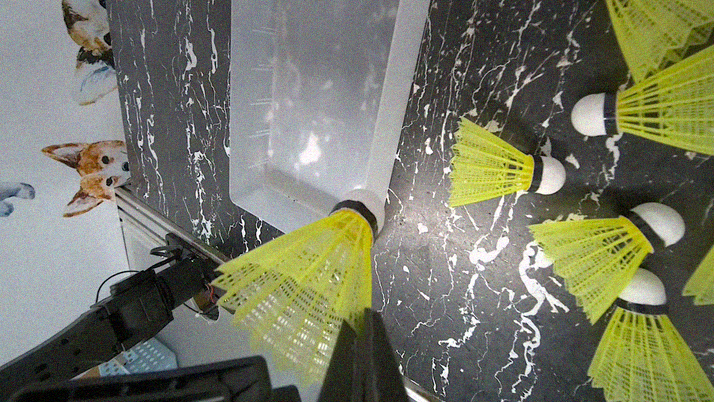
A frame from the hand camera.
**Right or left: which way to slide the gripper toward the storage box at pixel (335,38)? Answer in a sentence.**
The lateral correction needed for the storage box at pixel (335,38) is to the left.

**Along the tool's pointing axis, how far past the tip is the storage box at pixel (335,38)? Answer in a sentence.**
Ignoring sideways offset, the storage box at pixel (335,38) is ahead of the fingertips along the tool axis by 24.3 centimetres.

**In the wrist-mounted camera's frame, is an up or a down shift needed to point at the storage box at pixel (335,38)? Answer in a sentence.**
For the fingers to point right at the storage box at pixel (335,38), the wrist-cam view says move up.

